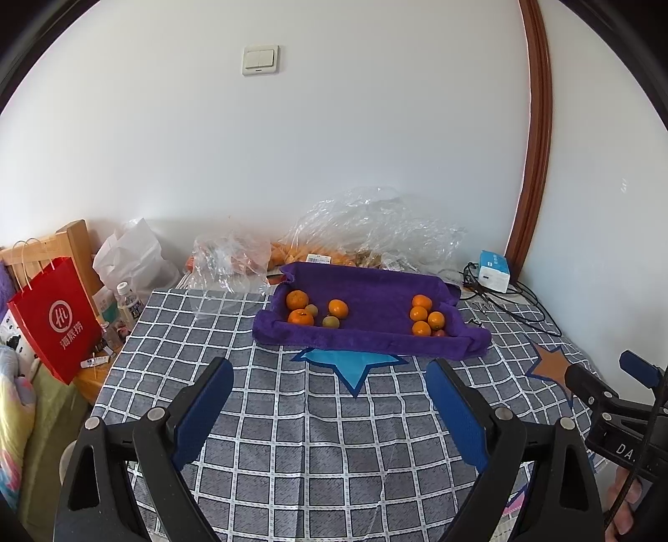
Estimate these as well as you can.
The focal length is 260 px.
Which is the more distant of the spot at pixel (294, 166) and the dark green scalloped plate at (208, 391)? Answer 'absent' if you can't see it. absent
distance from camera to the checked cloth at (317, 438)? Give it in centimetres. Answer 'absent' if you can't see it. 25.9 centimetres
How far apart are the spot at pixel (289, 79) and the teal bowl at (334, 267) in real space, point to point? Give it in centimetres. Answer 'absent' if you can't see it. absent
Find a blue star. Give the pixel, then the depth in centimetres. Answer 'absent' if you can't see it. (349, 363), 37.3 centimetres
